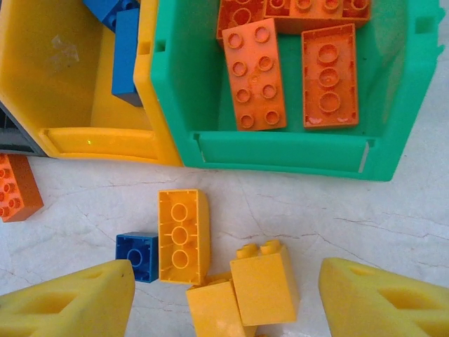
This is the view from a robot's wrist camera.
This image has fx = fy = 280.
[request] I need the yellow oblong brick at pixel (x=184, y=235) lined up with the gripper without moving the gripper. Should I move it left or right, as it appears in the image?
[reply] Right
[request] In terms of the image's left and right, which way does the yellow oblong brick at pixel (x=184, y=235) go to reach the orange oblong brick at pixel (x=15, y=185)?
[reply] Left
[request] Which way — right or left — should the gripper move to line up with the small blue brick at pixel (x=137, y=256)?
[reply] Left
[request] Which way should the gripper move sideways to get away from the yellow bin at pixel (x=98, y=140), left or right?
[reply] Right
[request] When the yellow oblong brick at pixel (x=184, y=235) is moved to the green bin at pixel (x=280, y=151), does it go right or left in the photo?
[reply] Right
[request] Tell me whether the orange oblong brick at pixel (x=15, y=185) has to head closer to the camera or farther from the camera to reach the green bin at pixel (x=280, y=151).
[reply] Closer
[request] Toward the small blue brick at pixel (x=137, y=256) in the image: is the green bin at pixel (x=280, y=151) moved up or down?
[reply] Down
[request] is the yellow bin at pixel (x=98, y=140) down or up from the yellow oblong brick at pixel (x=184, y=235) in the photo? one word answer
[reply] Up
